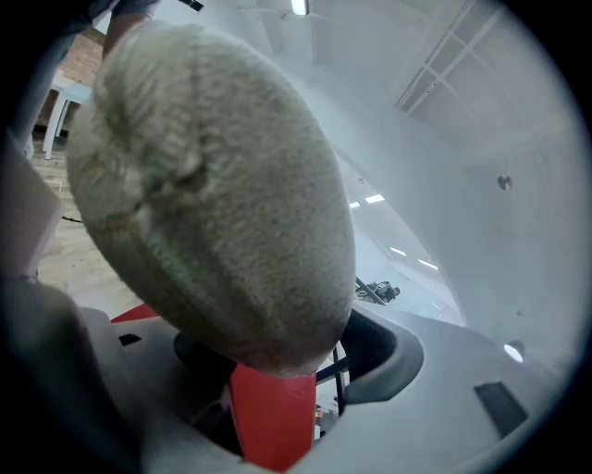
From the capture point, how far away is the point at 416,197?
6.277 ft

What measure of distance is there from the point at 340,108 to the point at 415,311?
23.136 ft

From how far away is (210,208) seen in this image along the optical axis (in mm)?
46

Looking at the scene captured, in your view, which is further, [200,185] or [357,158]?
[357,158]

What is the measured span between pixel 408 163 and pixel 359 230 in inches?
241.75

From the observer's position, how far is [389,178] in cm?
192.7

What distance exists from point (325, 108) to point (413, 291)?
742.2cm

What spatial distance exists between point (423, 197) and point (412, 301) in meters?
5.323

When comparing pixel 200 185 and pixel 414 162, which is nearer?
pixel 200 185

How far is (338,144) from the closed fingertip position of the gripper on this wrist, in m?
2.391

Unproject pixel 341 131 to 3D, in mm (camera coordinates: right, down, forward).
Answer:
(729, -1596, 1866)

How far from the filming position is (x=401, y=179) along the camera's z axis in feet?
6.209

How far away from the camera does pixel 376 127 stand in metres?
1.755

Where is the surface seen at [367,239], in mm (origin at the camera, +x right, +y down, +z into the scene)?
(4172, 345, 7568)

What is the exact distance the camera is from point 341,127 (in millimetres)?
1849

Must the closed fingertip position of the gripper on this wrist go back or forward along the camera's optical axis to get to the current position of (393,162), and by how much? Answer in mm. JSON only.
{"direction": "forward", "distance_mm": 1742}

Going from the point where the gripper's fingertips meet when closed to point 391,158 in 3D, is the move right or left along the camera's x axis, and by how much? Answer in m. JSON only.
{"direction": "right", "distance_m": 1.557}

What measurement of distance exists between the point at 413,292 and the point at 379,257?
292.7 cm

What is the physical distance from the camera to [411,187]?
6.208ft

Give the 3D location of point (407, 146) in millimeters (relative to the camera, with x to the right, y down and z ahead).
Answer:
(1853, -1433, 1729)

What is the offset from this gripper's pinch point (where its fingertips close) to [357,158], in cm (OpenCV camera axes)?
(96.9, -121.0, 181.6)

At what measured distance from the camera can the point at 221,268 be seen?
0.163 ft

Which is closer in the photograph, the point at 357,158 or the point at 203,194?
the point at 203,194

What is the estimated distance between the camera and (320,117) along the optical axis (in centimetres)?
186.1
